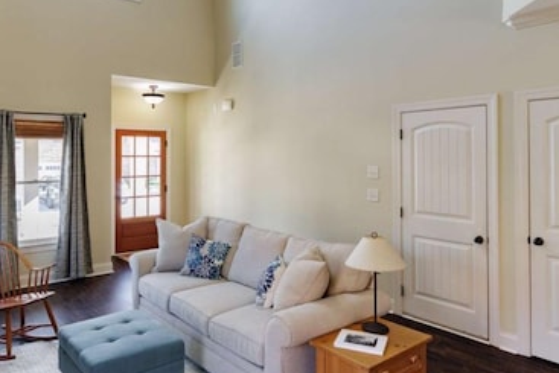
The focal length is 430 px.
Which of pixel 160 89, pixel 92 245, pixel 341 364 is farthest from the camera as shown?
pixel 160 89

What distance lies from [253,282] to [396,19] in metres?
2.86

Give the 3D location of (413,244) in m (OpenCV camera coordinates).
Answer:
(1.27, 0.53, 4.28)

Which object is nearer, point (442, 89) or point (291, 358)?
point (291, 358)

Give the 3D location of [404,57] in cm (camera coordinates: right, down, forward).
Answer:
(121, -127, 419)

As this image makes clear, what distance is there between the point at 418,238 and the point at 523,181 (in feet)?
3.50

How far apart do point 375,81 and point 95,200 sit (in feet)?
12.8

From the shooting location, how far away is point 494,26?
3578mm

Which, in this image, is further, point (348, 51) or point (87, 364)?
point (348, 51)

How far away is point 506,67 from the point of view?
11.7 feet

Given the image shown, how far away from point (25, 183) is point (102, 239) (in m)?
1.22

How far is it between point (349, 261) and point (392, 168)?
1.91m

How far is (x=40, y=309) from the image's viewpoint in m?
4.56

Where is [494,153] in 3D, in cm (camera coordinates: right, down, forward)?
(176, -29, 367)

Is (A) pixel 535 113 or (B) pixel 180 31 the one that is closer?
(A) pixel 535 113

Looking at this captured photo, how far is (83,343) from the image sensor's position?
271cm

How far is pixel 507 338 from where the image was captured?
12.3 feet

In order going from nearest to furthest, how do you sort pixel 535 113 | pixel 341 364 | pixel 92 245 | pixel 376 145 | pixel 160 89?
pixel 341 364 → pixel 535 113 → pixel 376 145 → pixel 92 245 → pixel 160 89

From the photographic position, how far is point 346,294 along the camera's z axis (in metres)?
3.06

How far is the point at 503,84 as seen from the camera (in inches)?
141

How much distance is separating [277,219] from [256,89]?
1825mm

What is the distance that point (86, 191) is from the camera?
18.2 ft

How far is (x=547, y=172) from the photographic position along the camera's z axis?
3449 millimetres
